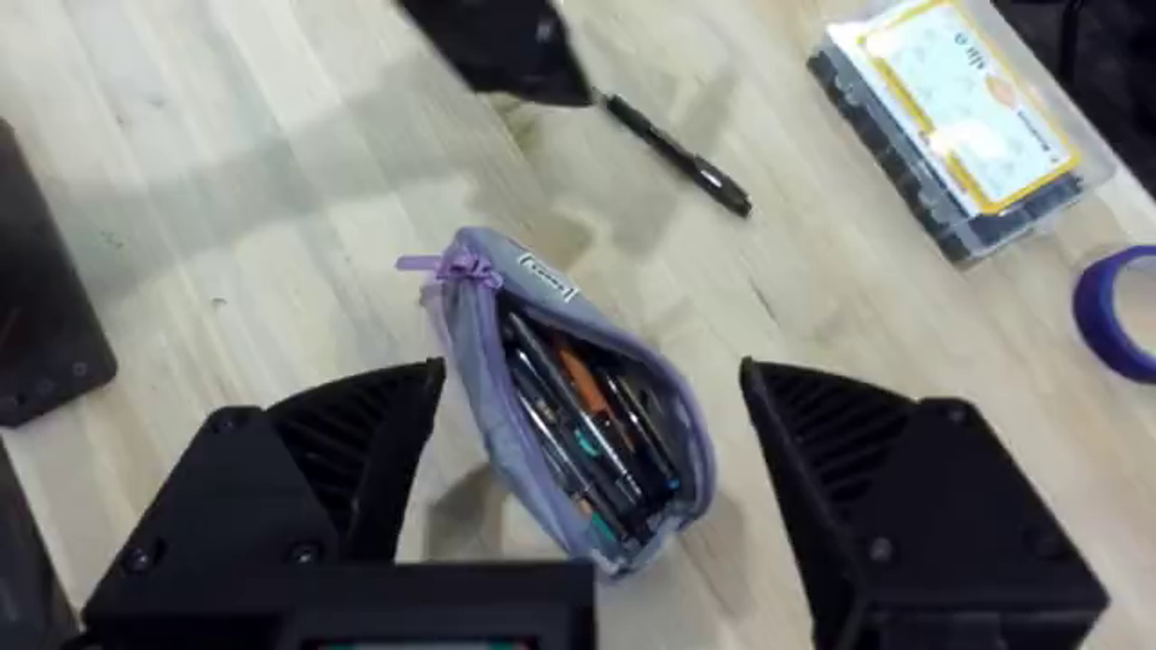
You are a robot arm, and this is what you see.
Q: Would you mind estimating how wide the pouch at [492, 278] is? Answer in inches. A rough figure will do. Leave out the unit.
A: 4
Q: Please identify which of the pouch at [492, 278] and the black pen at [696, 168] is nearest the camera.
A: pouch
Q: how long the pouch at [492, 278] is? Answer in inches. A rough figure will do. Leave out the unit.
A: 8
